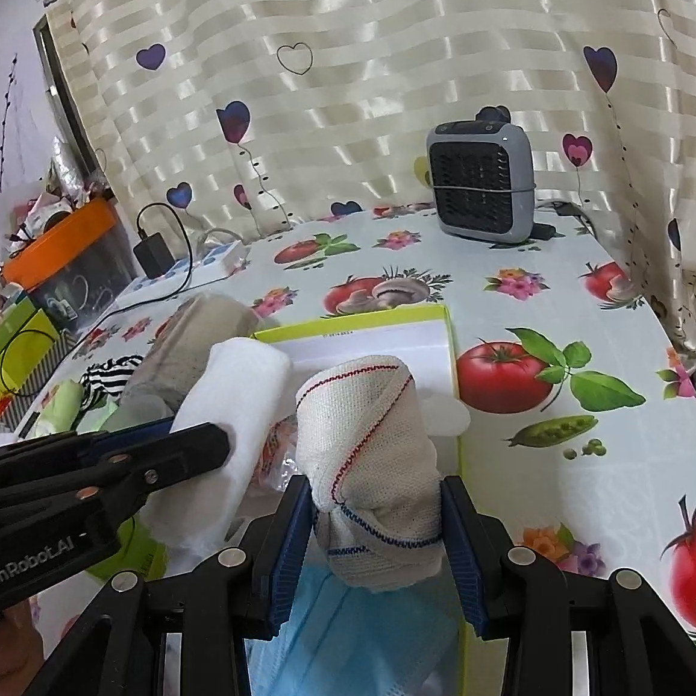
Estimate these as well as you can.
Could you say which is larger in real life, the small grey heater or the white cloth at (366, 452)? small grey heater
To get to the small grey heater in this view, which way must the blue face mask slide, left or right? right
Could you check if the small grey heater is to the left or right of the white cloth at (366, 452) in this image? right
vertically in the picture, does the small grey heater go down or up to reach the blue face mask? down
Which way, closer to the camera or farther from it, must the blue face mask be carried to arrive at the small grey heater? farther
In image coordinates, must the blue face mask move up or down to reach the white cloth at (366, 452)? up
